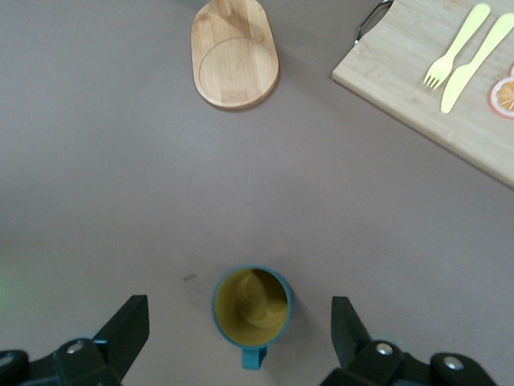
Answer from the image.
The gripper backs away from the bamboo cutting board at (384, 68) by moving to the left.
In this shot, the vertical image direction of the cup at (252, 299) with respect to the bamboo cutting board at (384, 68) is down.
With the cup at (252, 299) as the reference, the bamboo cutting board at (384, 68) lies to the right in the picture.
